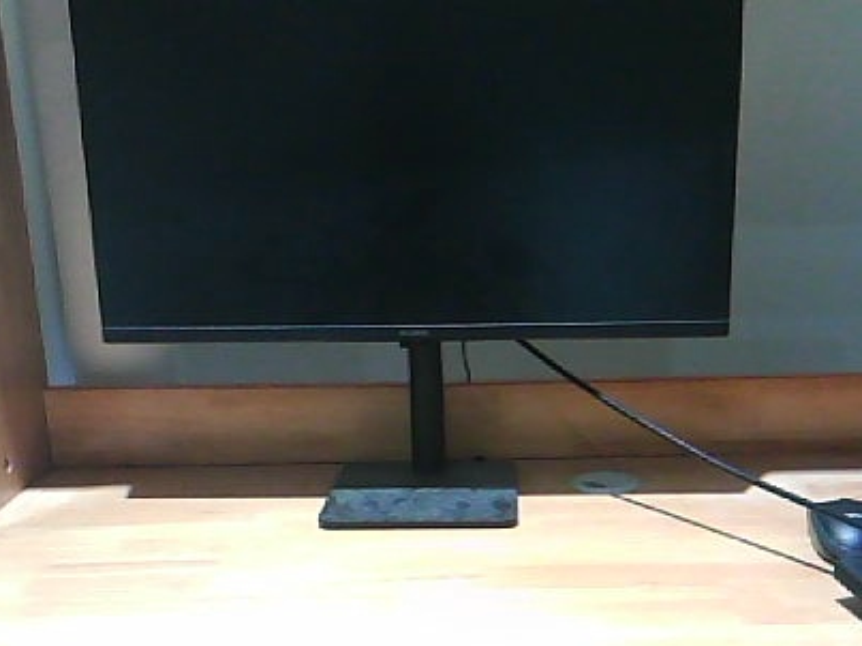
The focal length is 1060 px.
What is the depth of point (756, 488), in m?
0.997
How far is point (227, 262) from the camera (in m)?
0.896
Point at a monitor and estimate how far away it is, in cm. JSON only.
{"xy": [411, 172], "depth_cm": 87.9}
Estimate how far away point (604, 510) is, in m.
0.942
